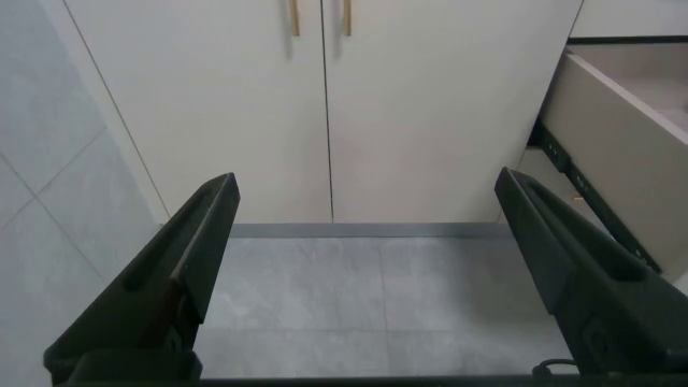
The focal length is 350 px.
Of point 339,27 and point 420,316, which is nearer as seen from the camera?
point 339,27

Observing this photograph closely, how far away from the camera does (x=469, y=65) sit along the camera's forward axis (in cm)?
59.1

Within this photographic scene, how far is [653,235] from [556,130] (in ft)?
0.825

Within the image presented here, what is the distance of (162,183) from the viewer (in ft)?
2.568

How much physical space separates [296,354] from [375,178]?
42.2 cm

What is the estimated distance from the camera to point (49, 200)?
541 millimetres

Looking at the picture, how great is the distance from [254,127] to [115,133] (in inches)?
10.92

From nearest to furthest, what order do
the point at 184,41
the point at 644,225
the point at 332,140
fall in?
the point at 644,225 < the point at 184,41 < the point at 332,140

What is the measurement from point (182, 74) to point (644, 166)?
716mm

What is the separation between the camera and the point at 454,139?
70.0 cm

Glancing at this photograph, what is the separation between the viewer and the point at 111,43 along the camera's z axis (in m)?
0.566

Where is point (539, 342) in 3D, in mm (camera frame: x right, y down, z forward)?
(434, 323, 763)

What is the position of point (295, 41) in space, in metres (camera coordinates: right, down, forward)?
(-0.077, -0.251, 0.563)

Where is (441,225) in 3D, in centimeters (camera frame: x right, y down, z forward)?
(26.8, 7.8, 95.2)

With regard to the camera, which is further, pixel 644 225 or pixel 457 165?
pixel 457 165

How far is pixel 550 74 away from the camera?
0.604m

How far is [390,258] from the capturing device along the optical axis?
0.934 metres

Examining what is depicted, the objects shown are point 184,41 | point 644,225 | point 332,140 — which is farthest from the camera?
point 332,140

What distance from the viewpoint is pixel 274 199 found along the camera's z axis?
82.0 centimetres

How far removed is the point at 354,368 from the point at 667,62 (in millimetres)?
806

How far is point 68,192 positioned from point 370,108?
21.24 inches

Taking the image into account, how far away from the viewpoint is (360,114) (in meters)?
0.659
